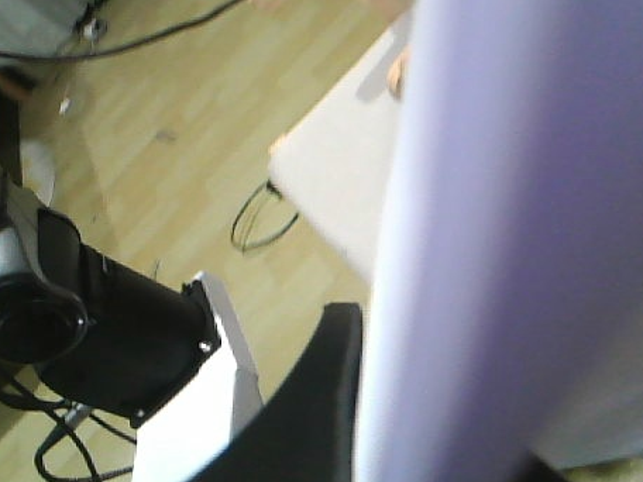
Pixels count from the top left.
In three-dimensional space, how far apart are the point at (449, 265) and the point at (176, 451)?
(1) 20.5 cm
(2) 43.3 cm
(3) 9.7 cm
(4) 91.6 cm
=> (2) 43.3 cm
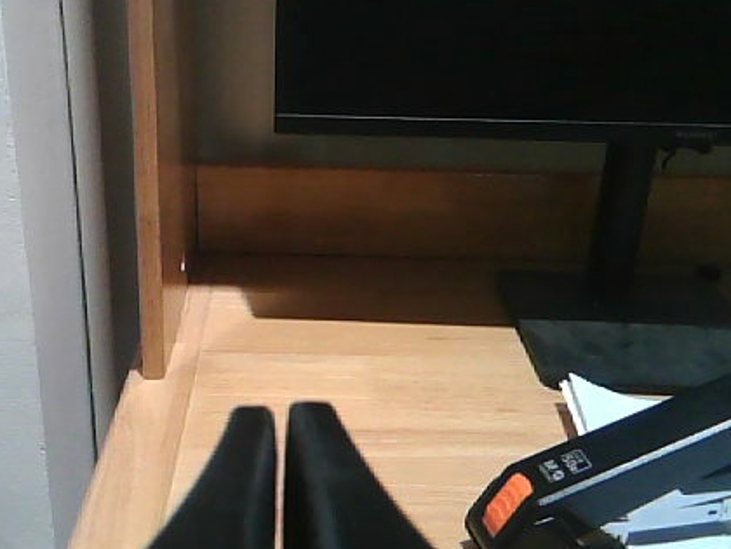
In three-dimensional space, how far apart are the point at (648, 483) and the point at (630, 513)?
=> 1.9 cm
